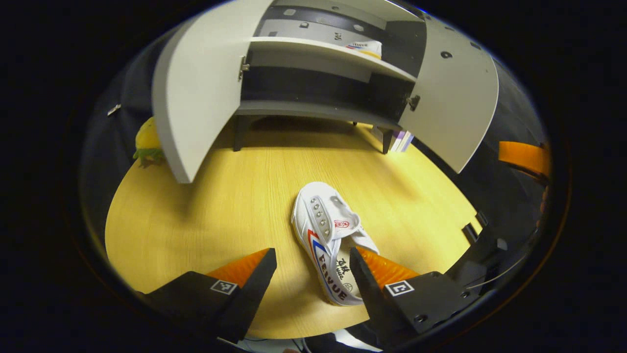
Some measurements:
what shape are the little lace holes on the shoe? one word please round
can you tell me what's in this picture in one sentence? a white sneaker sits on a light wood tabletop between two black and orange gripper fingers, with an open cabinet behind it.
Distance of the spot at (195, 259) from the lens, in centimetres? Approximately 14.2 centimeters
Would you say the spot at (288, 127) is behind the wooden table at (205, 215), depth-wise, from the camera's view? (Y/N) Y
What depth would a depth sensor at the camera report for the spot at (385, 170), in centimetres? Approximately 41.0 centimeters
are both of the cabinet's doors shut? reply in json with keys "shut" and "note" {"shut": false, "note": "both cabinet doors are swung open"}
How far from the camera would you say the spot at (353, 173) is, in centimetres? Approximately 36.4 centimeters
